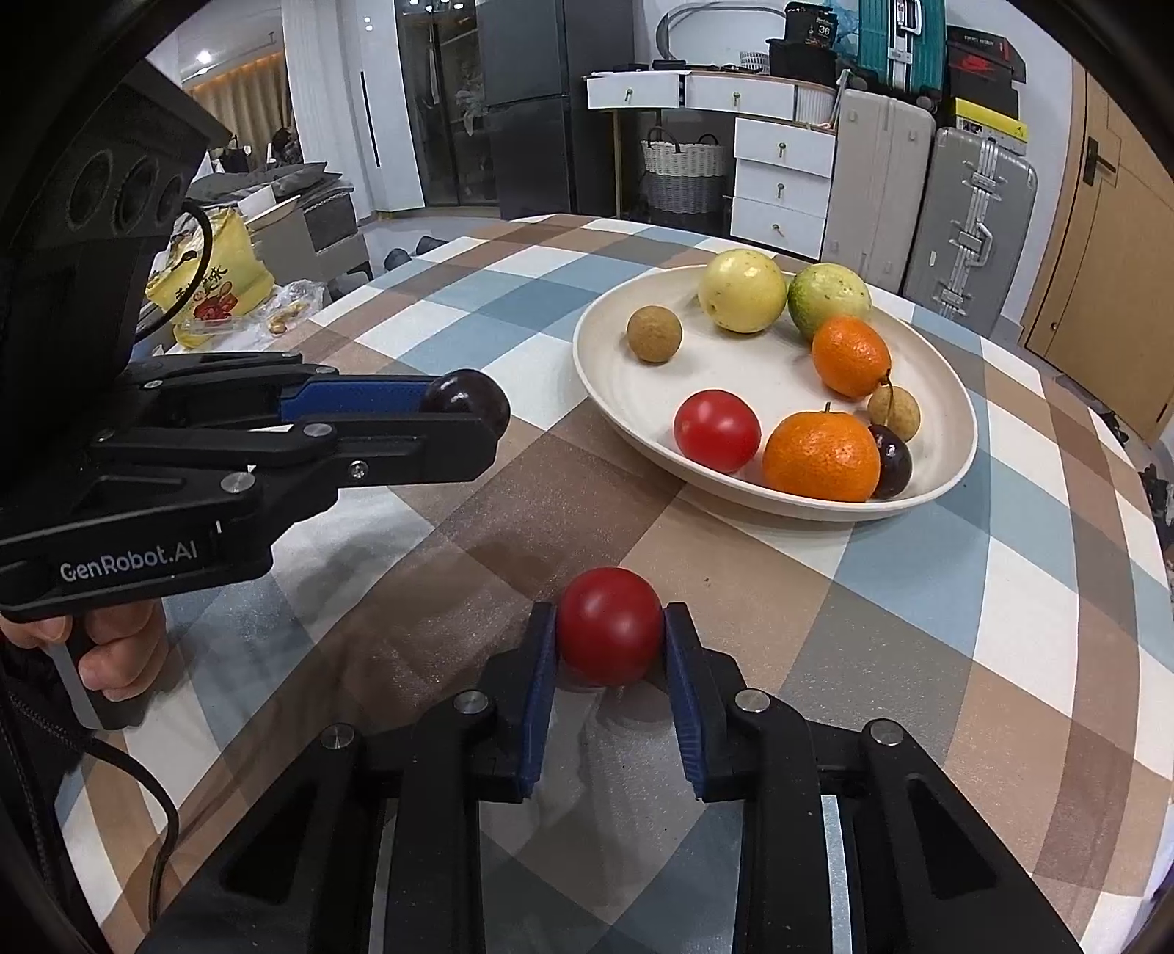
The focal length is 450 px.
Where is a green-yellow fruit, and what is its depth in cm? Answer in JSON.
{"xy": [743, 286], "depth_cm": 21.8}
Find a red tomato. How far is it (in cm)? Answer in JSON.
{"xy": [609, 624], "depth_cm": 11.3}
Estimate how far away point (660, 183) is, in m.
1.48
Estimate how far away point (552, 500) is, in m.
0.18
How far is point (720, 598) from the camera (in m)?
0.15
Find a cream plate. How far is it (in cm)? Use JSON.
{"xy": [768, 369], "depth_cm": 22.8}
